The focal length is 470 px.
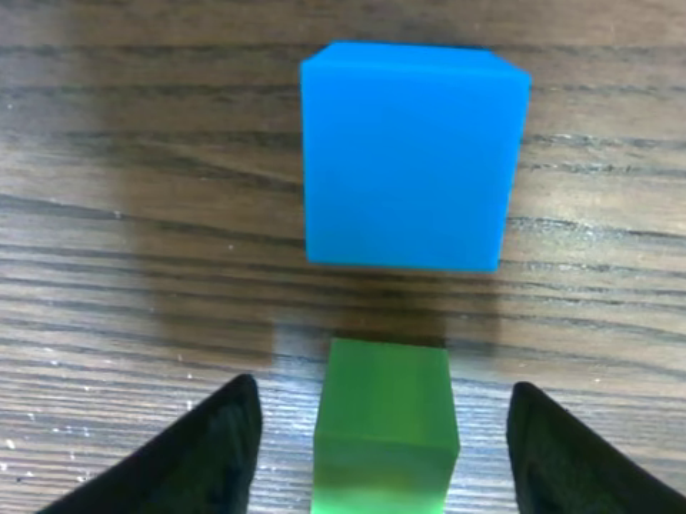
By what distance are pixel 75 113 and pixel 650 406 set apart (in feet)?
0.450

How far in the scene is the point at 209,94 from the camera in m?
0.082

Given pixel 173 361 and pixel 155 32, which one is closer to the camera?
pixel 155 32

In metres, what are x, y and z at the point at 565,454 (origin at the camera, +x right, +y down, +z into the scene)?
(0.035, 0.031, 0.070)

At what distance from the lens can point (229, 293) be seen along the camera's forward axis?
10.2cm

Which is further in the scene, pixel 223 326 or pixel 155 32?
pixel 223 326

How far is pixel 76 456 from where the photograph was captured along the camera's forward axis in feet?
0.433

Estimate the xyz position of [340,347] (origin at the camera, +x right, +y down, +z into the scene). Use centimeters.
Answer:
(0.0, 2.0, 10.2)

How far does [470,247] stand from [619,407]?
78 millimetres

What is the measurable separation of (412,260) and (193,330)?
6.4cm

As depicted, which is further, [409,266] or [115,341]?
[115,341]

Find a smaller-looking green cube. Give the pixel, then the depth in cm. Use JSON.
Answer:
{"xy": [386, 420], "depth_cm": 8.4}

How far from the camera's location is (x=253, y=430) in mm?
94

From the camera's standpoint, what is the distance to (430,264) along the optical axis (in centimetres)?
6.3

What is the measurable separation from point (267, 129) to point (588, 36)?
0.055m

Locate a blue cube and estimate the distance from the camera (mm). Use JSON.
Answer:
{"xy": [412, 149], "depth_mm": 56}

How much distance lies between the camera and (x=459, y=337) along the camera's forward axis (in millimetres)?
101

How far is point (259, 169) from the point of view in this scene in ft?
0.288

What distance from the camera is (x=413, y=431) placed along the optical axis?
8.2cm
